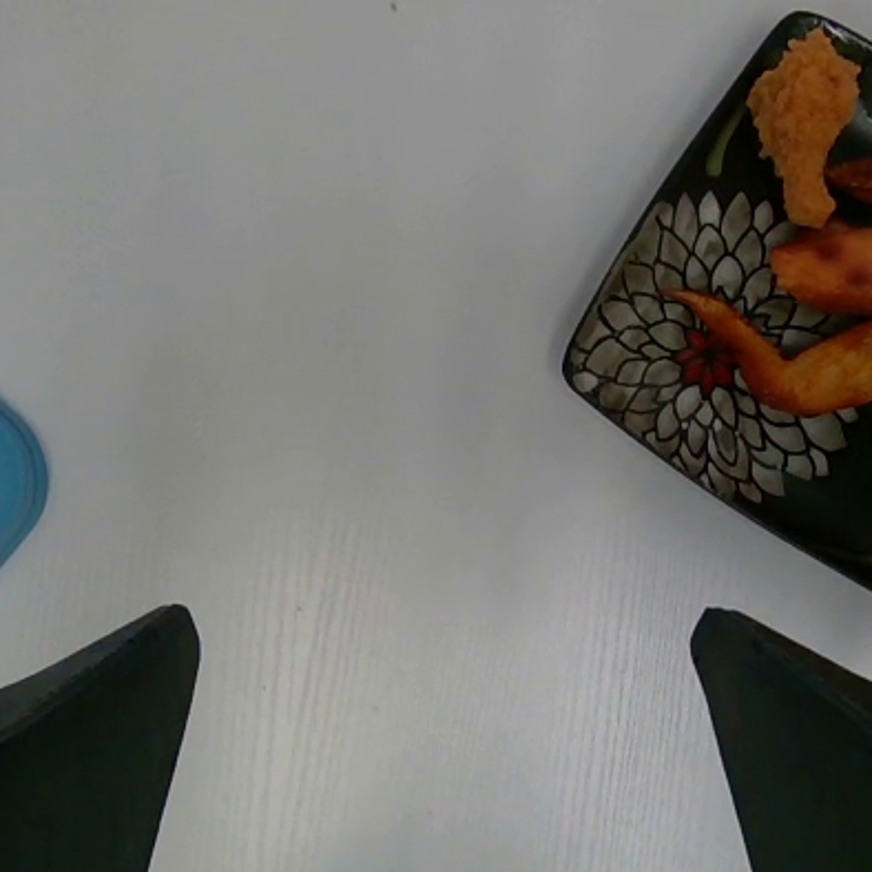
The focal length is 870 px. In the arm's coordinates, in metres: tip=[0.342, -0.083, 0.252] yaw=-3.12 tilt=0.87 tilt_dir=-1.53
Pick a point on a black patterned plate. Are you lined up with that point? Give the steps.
Black patterned plate: pixel (855, 488)
Going straight down, the gripper lands at: (473, 571)
Error right in the picture ≈ 0.166 m
Error up in the picture ≈ 0.038 m
Picture right, in the arm's axes = (cos(yaw), sin(yaw)) = (cos(-3.12), sin(-3.12)) = (-1.000, -0.022)
Picture up, in the arm's axes = (-sin(yaw), cos(yaw)) = (0.022, -1.000)
Move = error right · picture right + error up · picture up = 0.166 · (-1.000, -0.022) + 0.038 · (0.022, -1.000) = (-0.165, -0.042) m
New position = tip + move = (0.342, -0.083) + (-0.165, -0.042) = (0.177, -0.125) m
Distance to move = √((-0.165)² + (-0.042)²) = 0.170 m
Lined up (within 0.02 m)? 0.170 ≥ 0.02, so no
